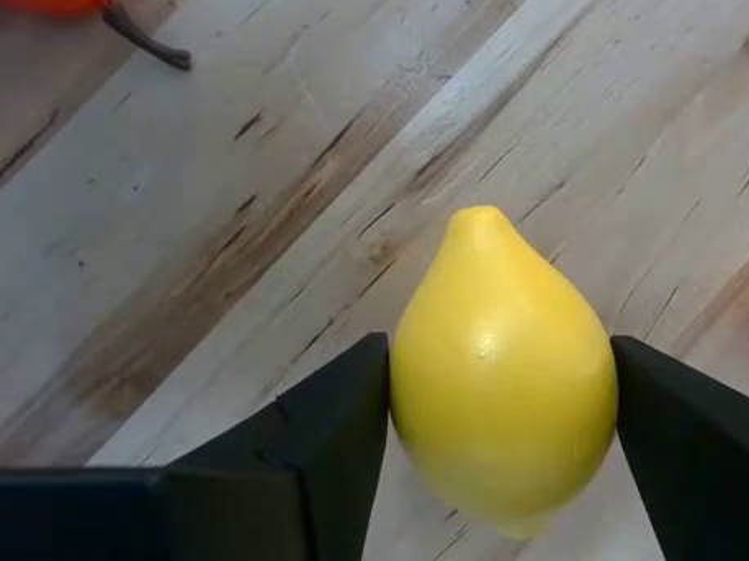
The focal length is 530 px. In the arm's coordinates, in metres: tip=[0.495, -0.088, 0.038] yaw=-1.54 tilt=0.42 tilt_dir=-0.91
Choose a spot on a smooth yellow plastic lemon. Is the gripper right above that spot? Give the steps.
Smooth yellow plastic lemon: pixel (502, 381)
Spot straight below the gripper: (497, 363)
Offset right in the image ≈ -0.010 m
Offset up in the image ≈ 0.004 m
Image right, in the arm's axes = (cos(yaw), sin(yaw)) = (cos(-1.54), sin(-1.54)) = (0.031, -1.000)
Image up, in the arm's axes = (-sin(yaw), cos(yaw)) = (1.000, 0.031)
Move = offset right · image right + offset up · image up = -0.010 · (0.031, -1.000) + 0.004 · (1.000, 0.031) = (0.004, 0.010) m
New position = tip + move = (0.495, -0.088) + (0.004, 0.010) = (0.499, -0.078) m
Distance to move = √(0.004² + 0.010²) = 0.011 m
Lined up (within 0.02 m)? 0.011 < 0.02, so yes
